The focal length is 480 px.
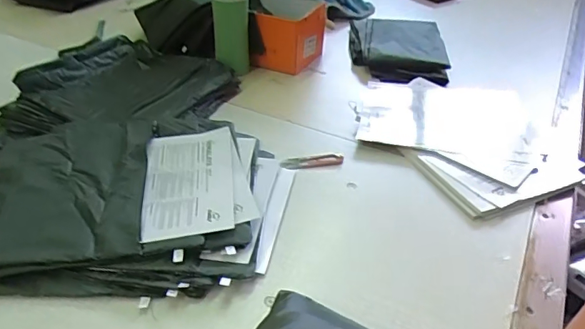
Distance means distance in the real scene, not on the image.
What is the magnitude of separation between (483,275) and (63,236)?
50.6 centimetres

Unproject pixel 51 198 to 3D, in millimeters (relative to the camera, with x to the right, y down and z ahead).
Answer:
(-309, 44, 615)

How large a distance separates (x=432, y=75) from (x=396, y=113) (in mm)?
166

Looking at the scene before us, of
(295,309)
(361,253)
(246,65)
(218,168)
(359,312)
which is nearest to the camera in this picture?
(295,309)

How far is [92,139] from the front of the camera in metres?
0.715

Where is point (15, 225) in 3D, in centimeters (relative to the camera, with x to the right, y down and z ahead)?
(-33.3, 7.3, 57.6)

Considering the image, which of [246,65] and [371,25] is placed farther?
[371,25]

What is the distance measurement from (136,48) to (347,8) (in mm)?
607

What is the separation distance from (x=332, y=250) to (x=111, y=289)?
0.265 m

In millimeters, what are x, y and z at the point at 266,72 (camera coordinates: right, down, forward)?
(-54, -193, 1006)

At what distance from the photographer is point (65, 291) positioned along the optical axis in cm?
53.1

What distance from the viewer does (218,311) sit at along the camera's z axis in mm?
524

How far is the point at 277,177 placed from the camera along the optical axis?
703 millimetres

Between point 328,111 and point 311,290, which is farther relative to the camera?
point 328,111

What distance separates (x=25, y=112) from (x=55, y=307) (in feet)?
1.361

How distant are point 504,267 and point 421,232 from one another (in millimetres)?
110

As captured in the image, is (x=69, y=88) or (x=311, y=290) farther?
(x=69, y=88)

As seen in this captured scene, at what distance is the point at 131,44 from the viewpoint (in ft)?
3.276

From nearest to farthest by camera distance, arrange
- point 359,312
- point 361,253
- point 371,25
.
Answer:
point 359,312
point 361,253
point 371,25

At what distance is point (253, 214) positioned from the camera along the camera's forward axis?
1.994 ft

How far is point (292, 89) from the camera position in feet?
3.047

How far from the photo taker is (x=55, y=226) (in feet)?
1.897

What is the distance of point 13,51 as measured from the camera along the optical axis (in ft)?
3.396
